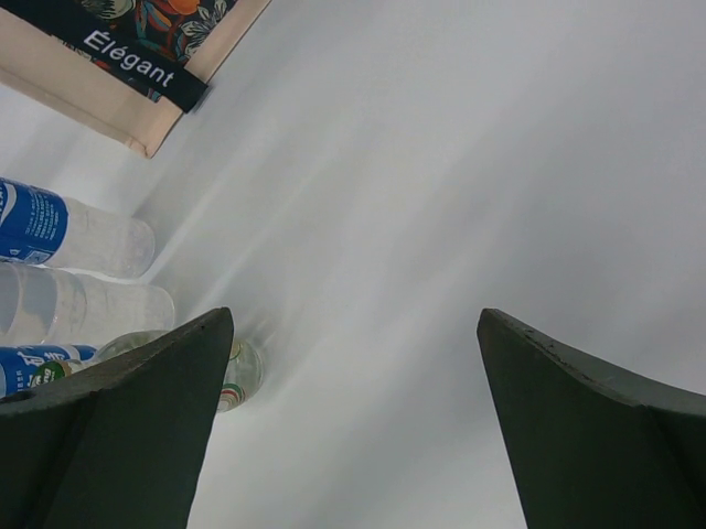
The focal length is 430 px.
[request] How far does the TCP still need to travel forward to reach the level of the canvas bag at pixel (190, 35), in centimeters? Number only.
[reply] 38.0
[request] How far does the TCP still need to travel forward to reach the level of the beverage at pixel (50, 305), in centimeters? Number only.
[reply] 9.4
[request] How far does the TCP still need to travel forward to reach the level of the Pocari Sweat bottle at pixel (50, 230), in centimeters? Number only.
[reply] 16.2
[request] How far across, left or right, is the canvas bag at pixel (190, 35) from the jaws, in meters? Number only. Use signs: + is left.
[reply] 0.171
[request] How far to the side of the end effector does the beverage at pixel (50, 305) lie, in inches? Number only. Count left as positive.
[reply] 8.8
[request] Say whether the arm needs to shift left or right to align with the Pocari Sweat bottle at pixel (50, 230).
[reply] left
